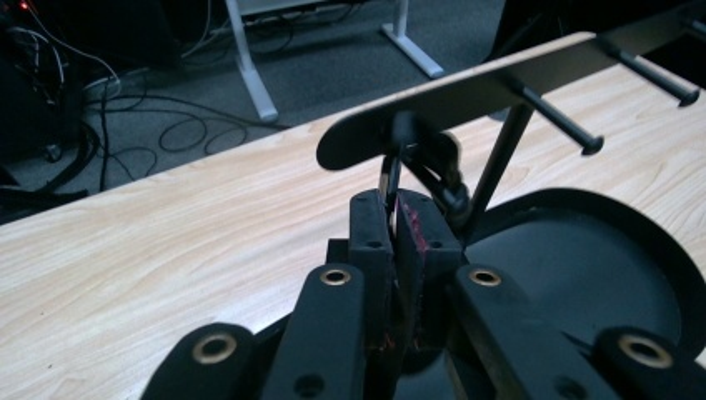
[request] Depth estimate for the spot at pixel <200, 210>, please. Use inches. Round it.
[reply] The camera is 13 inches from the spot at pixel <200, 210>.
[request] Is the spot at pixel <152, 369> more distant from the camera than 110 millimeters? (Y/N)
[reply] Y
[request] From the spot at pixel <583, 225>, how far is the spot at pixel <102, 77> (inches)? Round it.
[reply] Around 73 inches.
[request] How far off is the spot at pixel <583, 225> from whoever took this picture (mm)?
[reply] 324 millimeters or so.
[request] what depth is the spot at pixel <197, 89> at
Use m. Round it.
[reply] Looks like 1.50 meters.
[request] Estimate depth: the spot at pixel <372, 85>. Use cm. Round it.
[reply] 151 centimeters from the camera.
